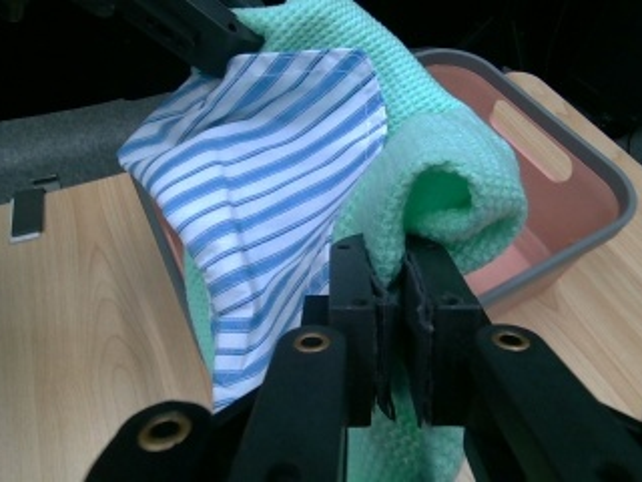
Q1. farther from camera: the spot at pixel (173,258) or the spot at pixel (640,35)?
A1. spot at pixel (640,35)

Q2. Compute the norm of the vector from the spot at pixel (412,149) to the spot at pixel (261,85). I need it in millimeters. Roughly is fine. Digits only.
A2. 63

Q3. How far off is the spot at pixel (412,149) from whoever took this picture (millimeters)? Roughly is fine. Digits only.
A3. 101

Q4. What is the distance between the camera and the spot at pixel (307,163) (millimeters)? Roughly is fine. Digits only.
A4. 142

Q5. Checking: how far is the spot at pixel (261,85) from my camera right now (millimeters)? Roughly is fine. Digits only.
A5. 140

Q6. Find the difference in distance from the camera, the spot at pixel (422,57) versus the spot at pixel (454,211). I need it in millimeters. Roughly is fine. Digits only.
A6. 231

Q7. Say how far the spot at pixel (307,163) is from the spot at pixel (454,211). I need it in millimeters. Roughly is fine. Digits only.
A7. 57

